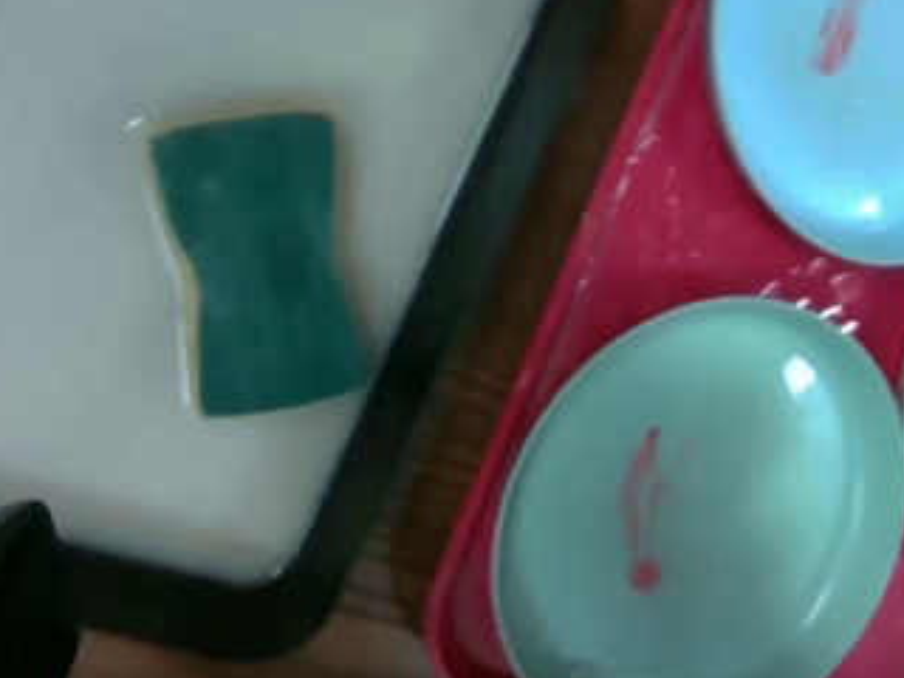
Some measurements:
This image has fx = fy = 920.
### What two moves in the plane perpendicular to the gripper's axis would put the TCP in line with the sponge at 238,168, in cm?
Aligning the claw with the sponge at 238,168 in the tool frame takes 8.9 centimetres to the left and 3.6 centimetres down.

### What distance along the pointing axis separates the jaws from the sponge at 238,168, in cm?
19.0 centimetres along the approach axis.

